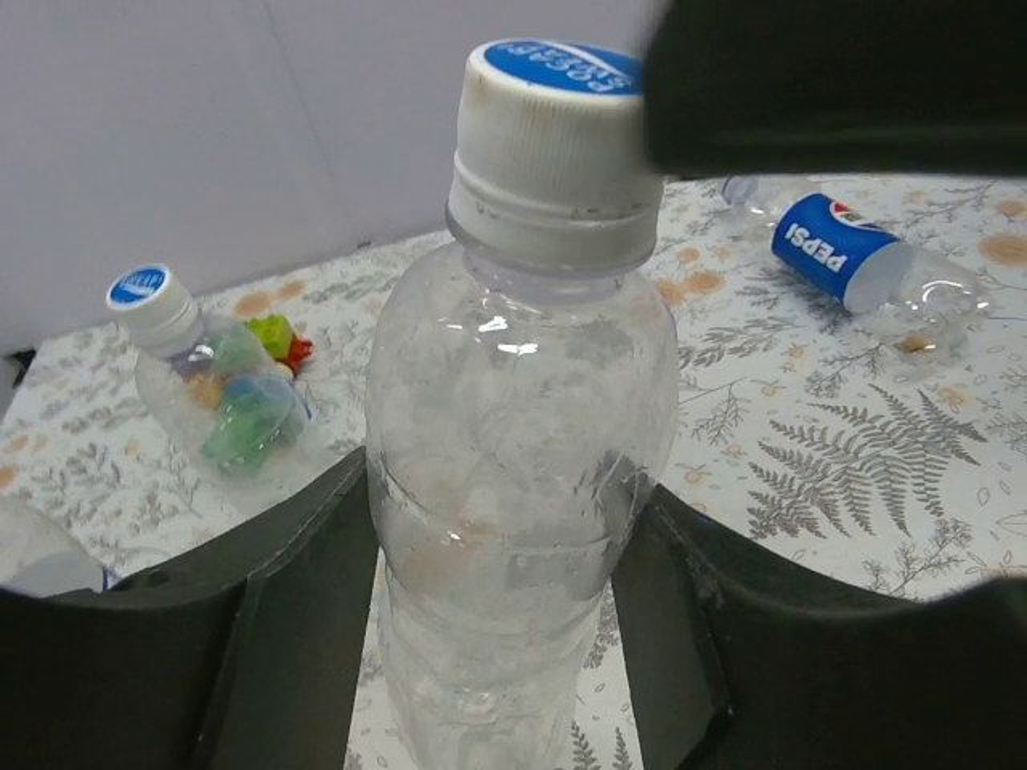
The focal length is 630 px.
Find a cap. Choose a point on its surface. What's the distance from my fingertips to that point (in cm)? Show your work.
Where the fingertips would meet: at (495, 467), depth ≈ 14.9 cm
Cap: at (554, 188), depth ≈ 7.6 cm
Ahead = object depth - fingertip depth = 7.6 - 14.9 = -7.3 cm
Right of the fingertips ≈ 0.8 cm
Down from the fingertips ≈ -4.2 cm
Total distance = sqrt(ahead^2 + right^2 + down^2) = sqrt((-7.3)^2 + 0.8^2 + (-4.2)^2) = 8.5 cm
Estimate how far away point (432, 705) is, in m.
0.159
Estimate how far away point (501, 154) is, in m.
0.076
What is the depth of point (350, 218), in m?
0.629
